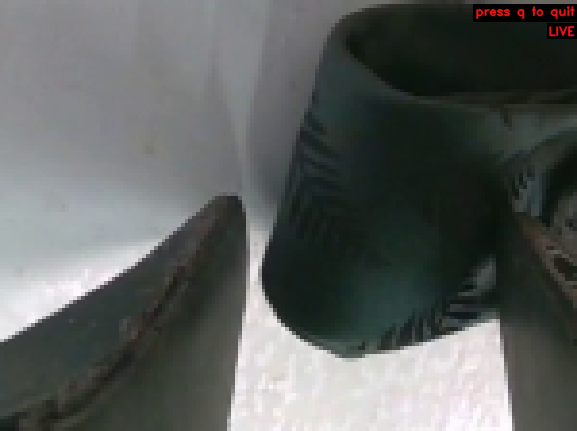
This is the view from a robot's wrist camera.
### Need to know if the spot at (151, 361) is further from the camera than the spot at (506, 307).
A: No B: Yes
A: No

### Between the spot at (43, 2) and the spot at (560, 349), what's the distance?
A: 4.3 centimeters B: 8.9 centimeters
B: 8.9 centimeters

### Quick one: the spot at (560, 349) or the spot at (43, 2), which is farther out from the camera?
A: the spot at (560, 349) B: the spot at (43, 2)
B: the spot at (43, 2)

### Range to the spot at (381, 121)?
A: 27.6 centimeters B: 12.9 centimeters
B: 12.9 centimeters

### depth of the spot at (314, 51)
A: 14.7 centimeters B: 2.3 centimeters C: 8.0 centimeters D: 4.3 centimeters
A: 14.7 centimeters

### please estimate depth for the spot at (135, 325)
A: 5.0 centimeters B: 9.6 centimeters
B: 9.6 centimeters

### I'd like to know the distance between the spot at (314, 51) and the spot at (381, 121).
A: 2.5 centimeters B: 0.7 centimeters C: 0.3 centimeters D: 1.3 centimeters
A: 2.5 centimeters

